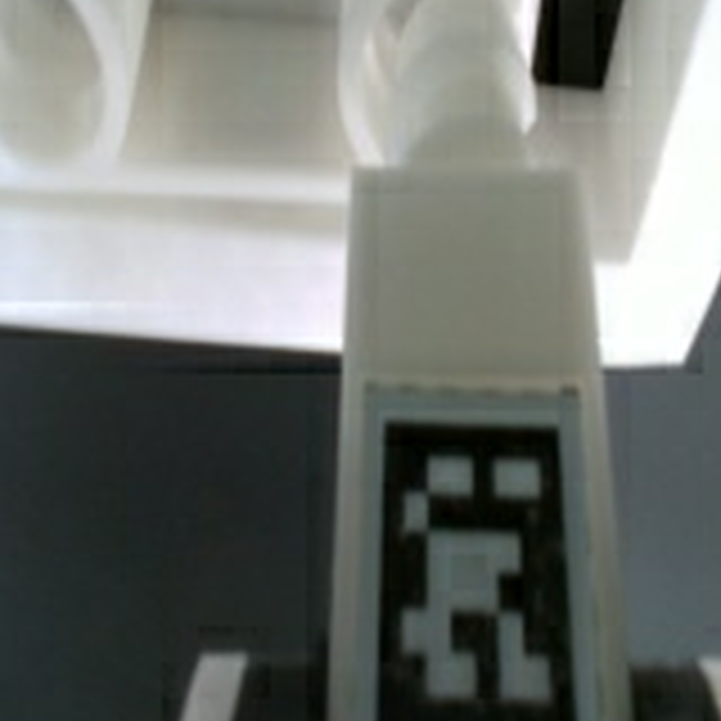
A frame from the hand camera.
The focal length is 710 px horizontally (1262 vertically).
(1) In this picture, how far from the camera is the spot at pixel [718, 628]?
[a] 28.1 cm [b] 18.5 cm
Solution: [a]
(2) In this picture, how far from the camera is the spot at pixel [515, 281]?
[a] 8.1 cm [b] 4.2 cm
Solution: [a]
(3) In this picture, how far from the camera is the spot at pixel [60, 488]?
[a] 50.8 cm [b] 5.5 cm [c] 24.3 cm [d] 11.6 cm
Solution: [c]
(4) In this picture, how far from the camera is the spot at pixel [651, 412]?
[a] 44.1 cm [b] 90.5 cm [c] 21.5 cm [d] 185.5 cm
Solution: [c]
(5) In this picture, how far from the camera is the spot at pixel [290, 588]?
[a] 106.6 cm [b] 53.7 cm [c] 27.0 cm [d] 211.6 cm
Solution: [c]
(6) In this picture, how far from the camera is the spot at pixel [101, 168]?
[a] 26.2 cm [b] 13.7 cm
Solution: [b]
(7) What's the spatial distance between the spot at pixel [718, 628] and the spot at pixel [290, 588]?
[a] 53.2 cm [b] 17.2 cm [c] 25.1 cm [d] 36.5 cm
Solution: [b]
